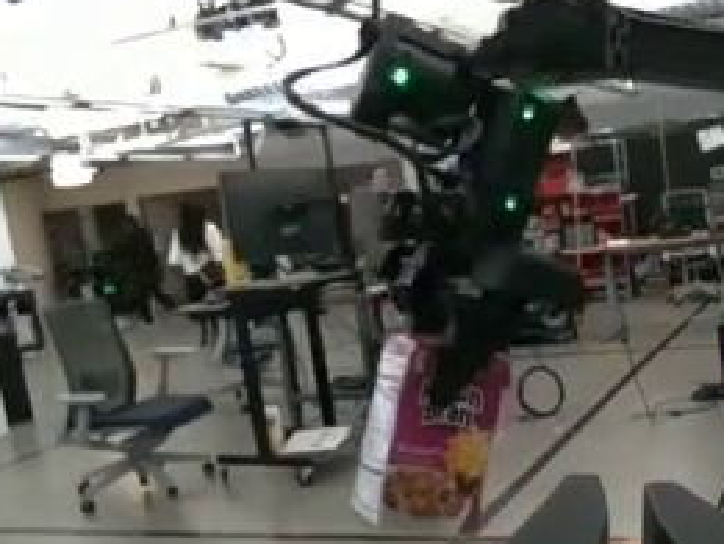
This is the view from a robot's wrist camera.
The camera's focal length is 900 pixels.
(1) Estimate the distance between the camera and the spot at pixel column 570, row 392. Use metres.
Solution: 3.64 m
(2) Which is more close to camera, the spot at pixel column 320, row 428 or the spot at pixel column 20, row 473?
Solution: The spot at pixel column 320, row 428
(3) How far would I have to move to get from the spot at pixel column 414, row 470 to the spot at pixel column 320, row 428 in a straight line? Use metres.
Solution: 3.15 m
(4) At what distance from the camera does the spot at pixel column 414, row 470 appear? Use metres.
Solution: 0.61 m
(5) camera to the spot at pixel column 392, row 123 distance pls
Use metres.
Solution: 0.55 m
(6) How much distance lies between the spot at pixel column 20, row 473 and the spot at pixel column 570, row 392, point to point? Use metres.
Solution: 2.53 m
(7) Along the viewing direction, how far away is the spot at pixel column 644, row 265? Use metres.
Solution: 4.75 m
